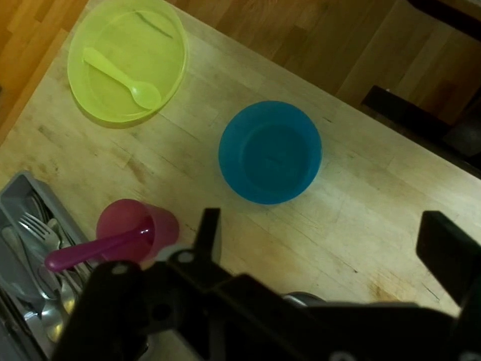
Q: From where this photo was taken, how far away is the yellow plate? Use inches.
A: 20.9 inches
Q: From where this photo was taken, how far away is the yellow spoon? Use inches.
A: 20.6 inches
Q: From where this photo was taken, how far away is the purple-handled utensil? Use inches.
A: 16.0 inches
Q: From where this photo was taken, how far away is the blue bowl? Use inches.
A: 18.2 inches
